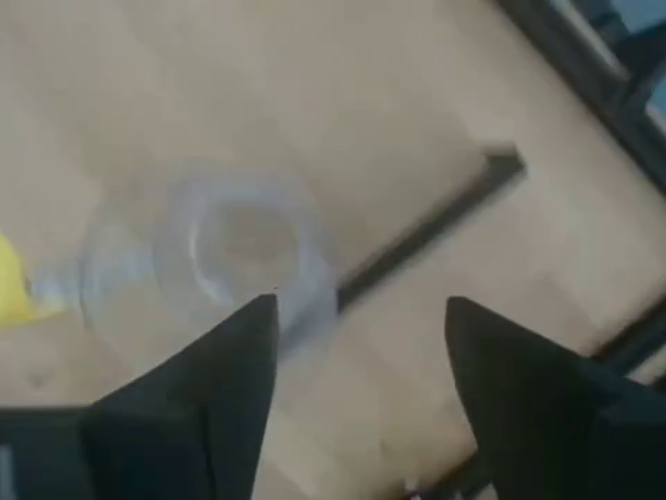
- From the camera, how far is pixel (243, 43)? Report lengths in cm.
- 19.2 centimeters
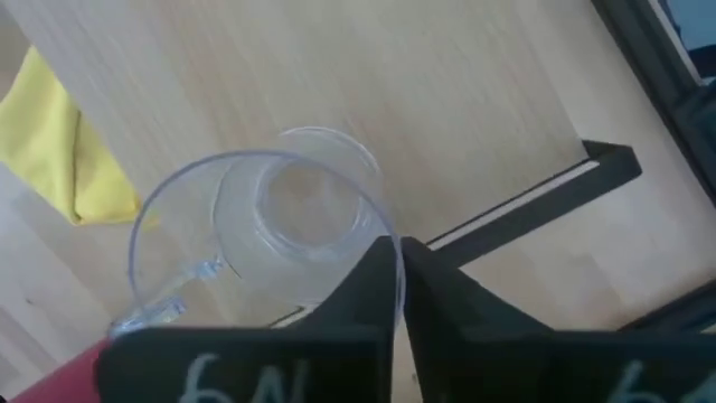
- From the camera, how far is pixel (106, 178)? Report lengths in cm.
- 32.7 centimeters
